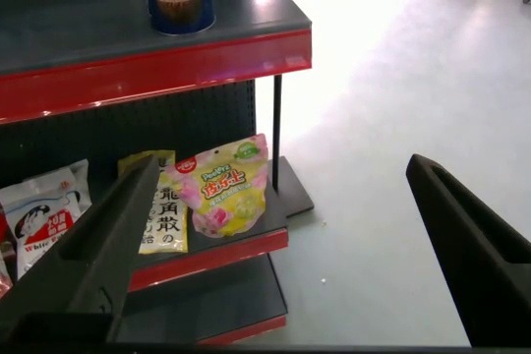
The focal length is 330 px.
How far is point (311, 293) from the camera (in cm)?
112.6
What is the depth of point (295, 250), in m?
1.217
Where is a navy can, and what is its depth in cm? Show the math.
Location: (180, 16)
Edges: (150, 17), (214, 17)
Span in pixels = 214 - 150 = 64 px
Physical span ≈ 6.1 cm
Distance = focal length · physical span / span in pixels = 330 · 6.1 / 64 = 31.5 cm
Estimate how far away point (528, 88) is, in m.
1.807
